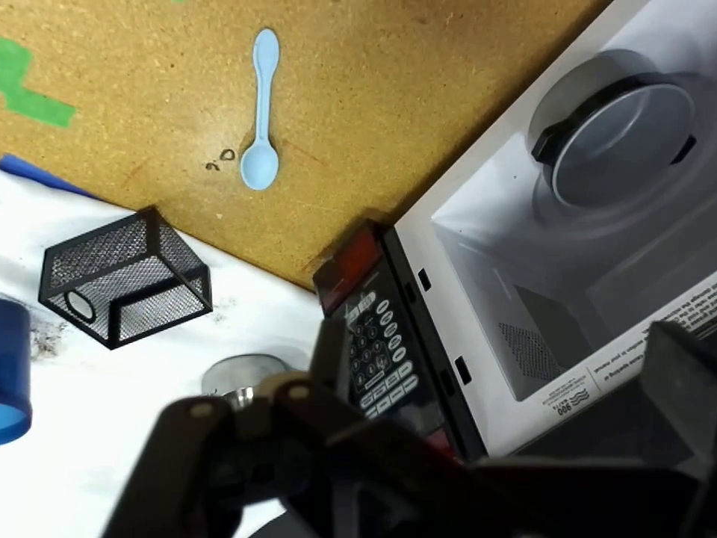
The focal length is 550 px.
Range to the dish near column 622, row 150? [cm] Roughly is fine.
About 46 cm.
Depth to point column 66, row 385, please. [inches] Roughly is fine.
About 26 in.
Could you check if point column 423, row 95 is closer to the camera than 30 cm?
No.
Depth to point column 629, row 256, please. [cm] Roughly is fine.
About 63 cm.
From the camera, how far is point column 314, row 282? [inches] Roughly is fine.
About 23 in.
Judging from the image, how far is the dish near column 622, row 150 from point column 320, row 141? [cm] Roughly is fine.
About 27 cm.
